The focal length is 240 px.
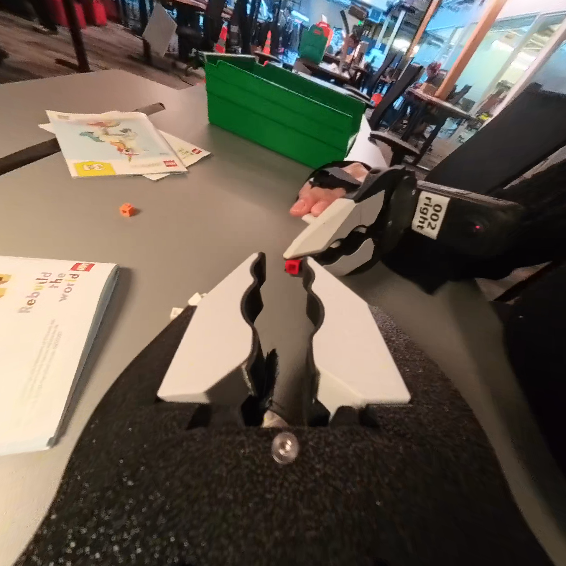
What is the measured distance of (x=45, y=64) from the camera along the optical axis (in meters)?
2.381

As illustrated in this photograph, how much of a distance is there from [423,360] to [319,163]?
460 mm

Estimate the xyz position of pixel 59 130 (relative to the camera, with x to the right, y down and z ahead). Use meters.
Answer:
(-0.288, -0.196, 0.306)

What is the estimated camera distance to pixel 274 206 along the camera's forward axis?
0.335 metres

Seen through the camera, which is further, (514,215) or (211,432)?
(514,215)

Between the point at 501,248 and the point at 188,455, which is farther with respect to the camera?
the point at 501,248

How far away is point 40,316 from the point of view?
0.148 m

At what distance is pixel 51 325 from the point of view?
0.484ft

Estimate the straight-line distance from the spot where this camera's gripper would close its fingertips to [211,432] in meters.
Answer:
0.112

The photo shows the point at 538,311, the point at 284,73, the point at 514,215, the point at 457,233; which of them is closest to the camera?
the point at 514,215

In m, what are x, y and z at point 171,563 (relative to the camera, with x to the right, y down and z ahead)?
(-0.017, 0.043, 0.036)

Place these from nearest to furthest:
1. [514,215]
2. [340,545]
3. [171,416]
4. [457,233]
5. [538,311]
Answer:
[340,545] < [171,416] < [514,215] < [457,233] < [538,311]

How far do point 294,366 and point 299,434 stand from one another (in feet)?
0.454

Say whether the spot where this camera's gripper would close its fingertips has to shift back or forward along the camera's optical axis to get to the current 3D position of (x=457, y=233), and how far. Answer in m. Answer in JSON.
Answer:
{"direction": "forward", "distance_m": 0.052}

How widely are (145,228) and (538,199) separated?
1.406ft

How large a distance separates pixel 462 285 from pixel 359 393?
1.178 feet

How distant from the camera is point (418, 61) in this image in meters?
4.989

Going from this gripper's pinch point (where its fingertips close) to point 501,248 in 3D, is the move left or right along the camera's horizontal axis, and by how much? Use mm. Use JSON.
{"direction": "right", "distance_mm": 166}

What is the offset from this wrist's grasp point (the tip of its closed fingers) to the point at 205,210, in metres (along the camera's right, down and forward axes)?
(-0.093, -0.072, 0.134)

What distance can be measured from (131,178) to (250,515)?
0.347 metres

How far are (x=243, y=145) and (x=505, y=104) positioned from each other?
6.997 meters

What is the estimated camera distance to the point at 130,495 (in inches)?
1.70

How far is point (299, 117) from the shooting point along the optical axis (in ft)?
1.352

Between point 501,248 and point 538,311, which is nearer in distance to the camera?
point 501,248

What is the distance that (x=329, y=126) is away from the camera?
0.405 m

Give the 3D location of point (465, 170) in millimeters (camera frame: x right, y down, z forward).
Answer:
(663, -408, 862)

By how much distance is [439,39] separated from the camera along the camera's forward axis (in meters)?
4.882
